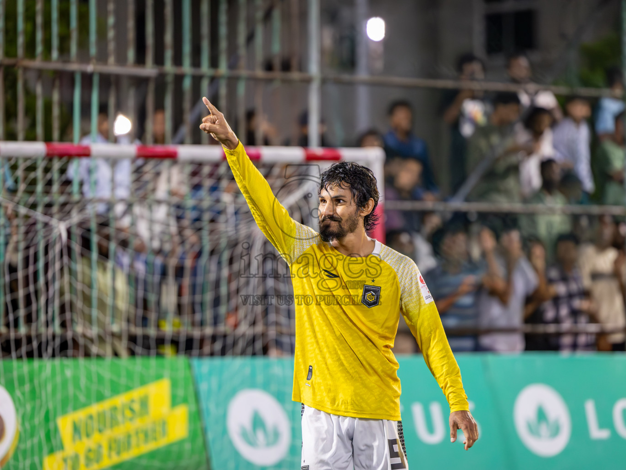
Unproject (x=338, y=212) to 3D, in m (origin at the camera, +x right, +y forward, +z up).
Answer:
(0.11, 6.22, 0.10)

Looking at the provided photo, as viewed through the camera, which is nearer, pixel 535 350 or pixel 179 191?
pixel 179 191

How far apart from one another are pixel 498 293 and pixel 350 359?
9255 mm

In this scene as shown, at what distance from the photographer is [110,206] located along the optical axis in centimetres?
1272

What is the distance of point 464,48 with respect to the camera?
19.2 m

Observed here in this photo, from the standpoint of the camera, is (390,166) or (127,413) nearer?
(127,413)

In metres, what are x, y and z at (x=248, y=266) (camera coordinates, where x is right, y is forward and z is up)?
(-0.58, 13.09, -0.28)

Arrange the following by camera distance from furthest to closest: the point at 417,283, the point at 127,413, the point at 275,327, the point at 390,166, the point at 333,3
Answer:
the point at 333,3 > the point at 390,166 > the point at 275,327 > the point at 127,413 > the point at 417,283

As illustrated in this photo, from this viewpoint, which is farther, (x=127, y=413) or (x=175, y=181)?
(x=175, y=181)

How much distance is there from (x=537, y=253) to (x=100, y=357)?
5.91 meters

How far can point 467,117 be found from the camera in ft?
55.6

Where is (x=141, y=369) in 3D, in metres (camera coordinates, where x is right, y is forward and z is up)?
(-1.27, 10.73, -1.00)

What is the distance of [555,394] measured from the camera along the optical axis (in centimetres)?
1173

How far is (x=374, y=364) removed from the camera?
632cm

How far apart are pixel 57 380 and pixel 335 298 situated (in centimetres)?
460

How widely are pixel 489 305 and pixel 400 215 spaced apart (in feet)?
4.42

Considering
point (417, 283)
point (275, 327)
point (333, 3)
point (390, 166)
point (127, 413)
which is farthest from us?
point (333, 3)

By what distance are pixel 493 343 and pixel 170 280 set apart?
3927 mm

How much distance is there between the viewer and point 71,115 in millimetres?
14707

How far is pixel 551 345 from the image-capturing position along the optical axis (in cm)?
1621

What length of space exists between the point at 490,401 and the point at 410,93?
859 cm

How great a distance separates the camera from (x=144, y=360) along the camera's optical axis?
10779 millimetres

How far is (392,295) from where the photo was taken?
21.3ft
